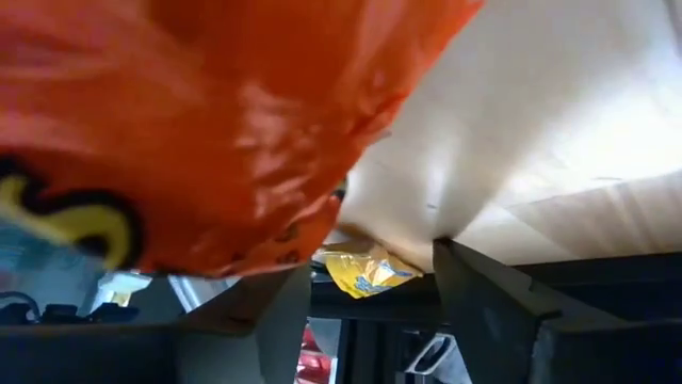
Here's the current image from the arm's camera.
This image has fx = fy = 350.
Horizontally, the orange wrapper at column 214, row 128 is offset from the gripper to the left.
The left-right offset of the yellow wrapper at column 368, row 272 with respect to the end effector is 0.4 centimeters to the left.
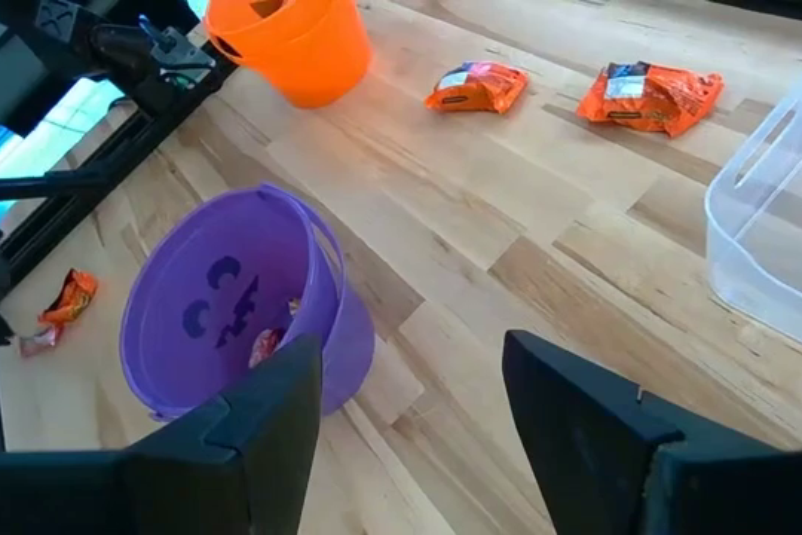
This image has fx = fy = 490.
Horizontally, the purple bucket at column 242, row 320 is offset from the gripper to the left.
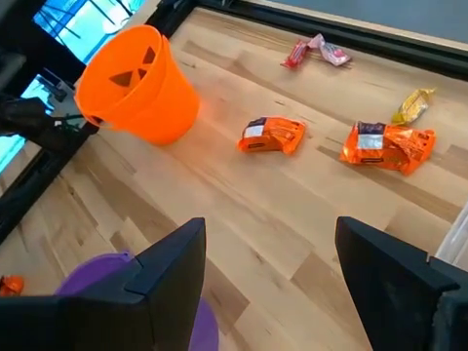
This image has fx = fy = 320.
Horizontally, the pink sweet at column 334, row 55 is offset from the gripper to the right.
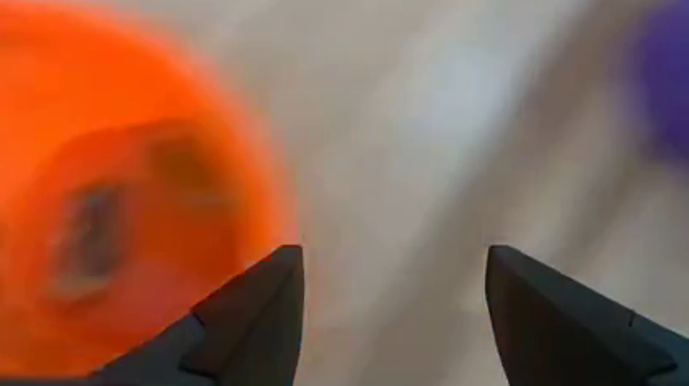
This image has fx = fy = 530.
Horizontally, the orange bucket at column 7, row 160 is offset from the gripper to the left.
